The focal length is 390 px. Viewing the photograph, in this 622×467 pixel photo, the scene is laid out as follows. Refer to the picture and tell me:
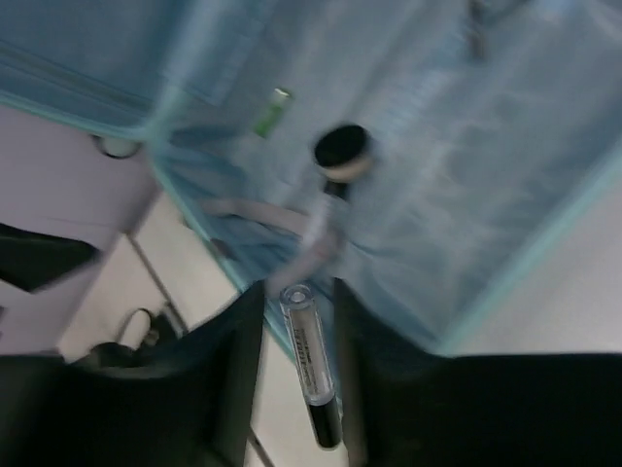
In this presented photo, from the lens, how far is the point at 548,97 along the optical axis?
0.334 meters

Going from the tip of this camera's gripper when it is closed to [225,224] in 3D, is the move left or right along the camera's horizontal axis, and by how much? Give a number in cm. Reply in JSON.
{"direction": "left", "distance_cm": 8.9}

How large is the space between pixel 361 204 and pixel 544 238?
203mm

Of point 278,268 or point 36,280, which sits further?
point 278,268

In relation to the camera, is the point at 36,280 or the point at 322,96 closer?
the point at 36,280

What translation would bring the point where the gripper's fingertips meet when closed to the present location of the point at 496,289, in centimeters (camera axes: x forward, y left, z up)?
(8.6, -11.8, -1.3)

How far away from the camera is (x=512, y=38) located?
1.155 feet

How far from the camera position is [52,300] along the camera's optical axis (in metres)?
0.687

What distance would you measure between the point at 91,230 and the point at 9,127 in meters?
0.207

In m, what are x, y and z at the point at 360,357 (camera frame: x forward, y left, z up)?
(0.075, -0.009, -0.024)

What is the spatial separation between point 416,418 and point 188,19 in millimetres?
499

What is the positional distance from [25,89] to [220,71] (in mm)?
200

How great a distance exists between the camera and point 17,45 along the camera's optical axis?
1.234ft

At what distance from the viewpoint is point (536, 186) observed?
32.6 centimetres

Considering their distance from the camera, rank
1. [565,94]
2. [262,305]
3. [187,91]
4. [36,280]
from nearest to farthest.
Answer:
[262,305] < [36,280] < [565,94] < [187,91]

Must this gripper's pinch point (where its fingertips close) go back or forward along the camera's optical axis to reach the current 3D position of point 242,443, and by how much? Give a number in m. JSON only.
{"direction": "back", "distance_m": 0.061}

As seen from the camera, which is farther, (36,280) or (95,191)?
(95,191)

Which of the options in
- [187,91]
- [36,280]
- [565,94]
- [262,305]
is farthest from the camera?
[187,91]

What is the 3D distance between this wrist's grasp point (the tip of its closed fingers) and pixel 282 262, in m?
0.253

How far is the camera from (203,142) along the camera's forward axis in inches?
19.21

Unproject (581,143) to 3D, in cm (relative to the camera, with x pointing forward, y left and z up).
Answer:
(31.3, -22.2, 7.6)

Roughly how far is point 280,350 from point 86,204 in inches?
16.20

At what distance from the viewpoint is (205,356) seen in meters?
0.076

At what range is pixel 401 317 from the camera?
1.197 feet

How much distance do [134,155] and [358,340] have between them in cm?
62.3

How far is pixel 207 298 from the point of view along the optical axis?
20.87 inches

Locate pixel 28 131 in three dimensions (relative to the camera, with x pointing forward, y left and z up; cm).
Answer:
(50.6, 37.9, 13.9)
